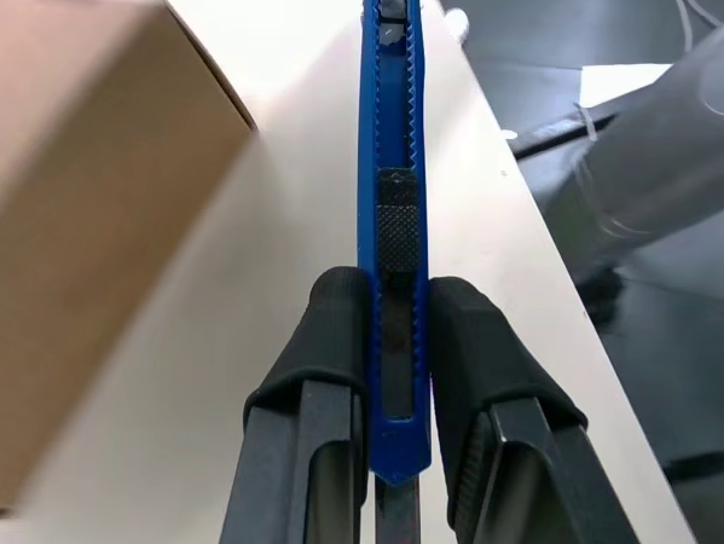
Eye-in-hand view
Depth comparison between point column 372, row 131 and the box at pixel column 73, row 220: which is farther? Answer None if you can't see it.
The box at pixel column 73, row 220
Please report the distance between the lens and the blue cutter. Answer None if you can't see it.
10.9 cm
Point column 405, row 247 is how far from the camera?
9.6 cm
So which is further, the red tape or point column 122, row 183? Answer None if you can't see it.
None
